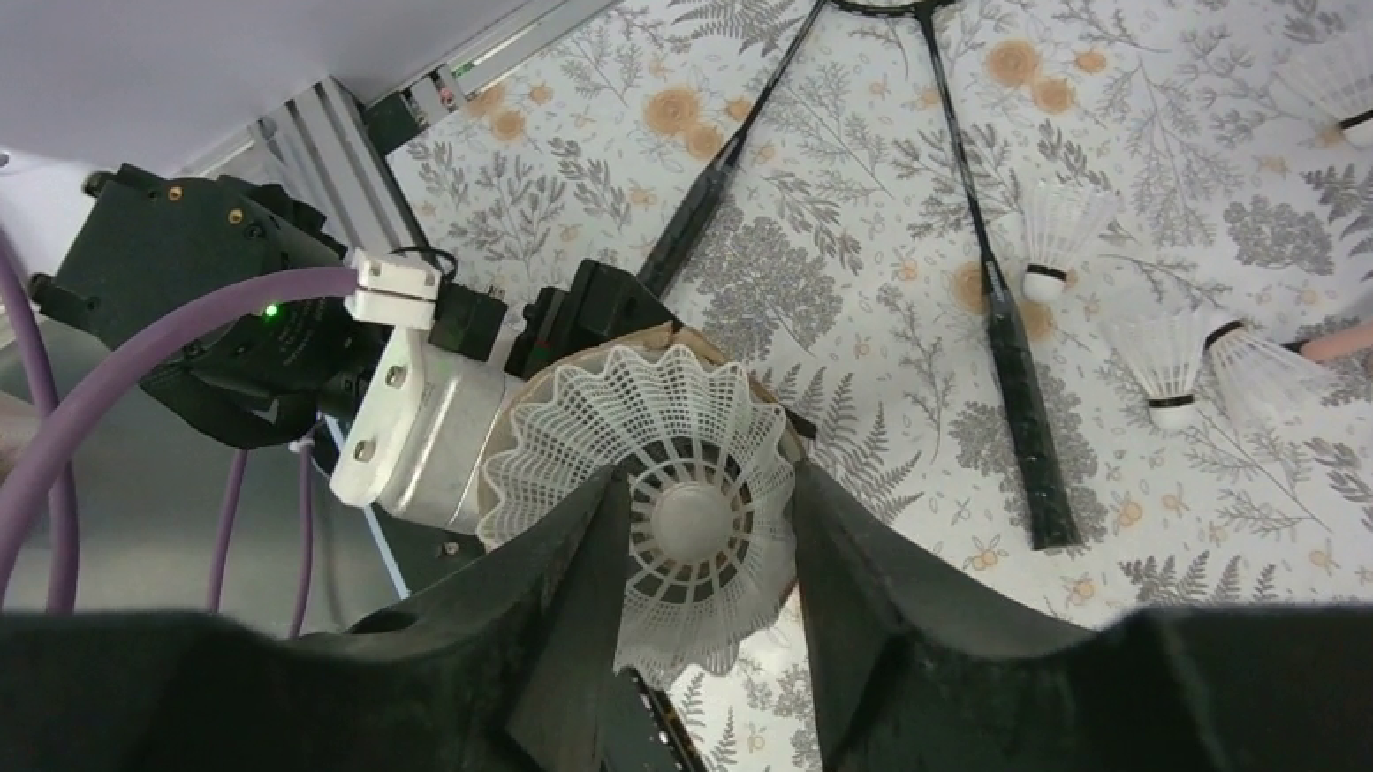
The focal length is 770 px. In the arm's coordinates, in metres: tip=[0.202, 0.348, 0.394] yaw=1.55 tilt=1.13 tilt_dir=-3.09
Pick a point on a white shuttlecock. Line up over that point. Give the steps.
White shuttlecock: at (658, 416)
Going straight down, the gripper lands at: (712, 477)
Error right in the image ≈ -0.010 m
Error up in the image ≈ 0.013 m
Image right, in the arm's axes = (cos(yaw), sin(yaw)) = (cos(1.55), sin(1.55)) = (0.021, 1.000)
Image up, in the arm's axes = (-sin(yaw), cos(yaw)) = (-1.000, 0.021)
Move = error right × image right + error up × image up = -0.010 × (0.021, 1.000) + 0.013 × (-1.000, 0.021) = (-0.013, -0.010) m
Target = tip + move = (0.202, 0.348) + (-0.013, -0.010) = (0.189, 0.338) m
Distance to move = √((-0.013)² + (-0.010)²) = 0.016 m
Already lined up (within 0.02 m)? 0.016 < 0.02, so yes
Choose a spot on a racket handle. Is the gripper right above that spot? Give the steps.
Racket handle: at (1052, 527)
Going straight down, the gripper lands at: (712, 477)
Error right in the image ≈ 0.151 m
Error up in the image ≈ 0.010 m (measured in the arm's xy plane; from this camera angle, the point appears below the landing spot)
Image right, in the arm's axes = (cos(yaw), sin(yaw)) = (cos(1.55), sin(1.55)) = (0.021, 1.000)
Image up, in the arm's axes = (-sin(yaw), cos(yaw)) = (-1.000, 0.021)
Move = error right × image right + error up × image up = 0.151 × (0.021, 1.000) + 0.010 × (-1.000, 0.021) = (-0.007, 0.151) m
Target = tip + move = (0.202, 0.348) + (-0.007, 0.151) = (0.195, 0.499) m
Distance to move = √((-0.007)² + 0.151²) = 0.151 m
Lined up (within 0.02 m)? 0.151 ≥ 0.02, so no
